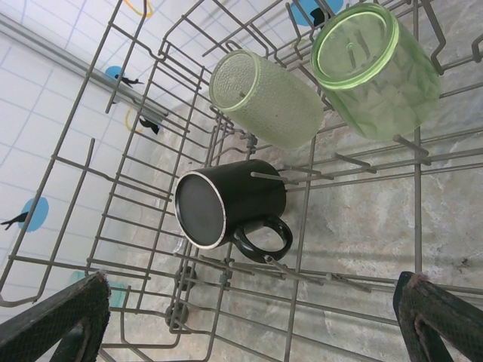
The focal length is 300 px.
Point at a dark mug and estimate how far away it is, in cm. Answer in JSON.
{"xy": [226, 200], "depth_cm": 27.1}
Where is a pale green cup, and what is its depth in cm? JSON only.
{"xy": [264, 98], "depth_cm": 26.7}
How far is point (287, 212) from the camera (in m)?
0.370
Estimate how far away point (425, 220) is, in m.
0.253
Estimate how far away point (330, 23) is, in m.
0.223
